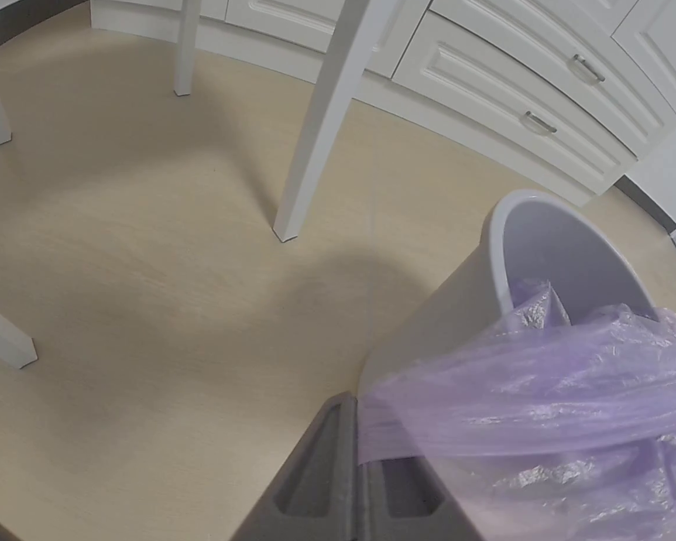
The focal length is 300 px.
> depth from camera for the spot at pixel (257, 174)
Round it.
44 centimetres.
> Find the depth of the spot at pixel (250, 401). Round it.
28 centimetres.
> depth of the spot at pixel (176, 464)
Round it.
23 centimetres.
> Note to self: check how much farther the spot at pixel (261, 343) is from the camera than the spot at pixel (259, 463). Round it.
6 centimetres.
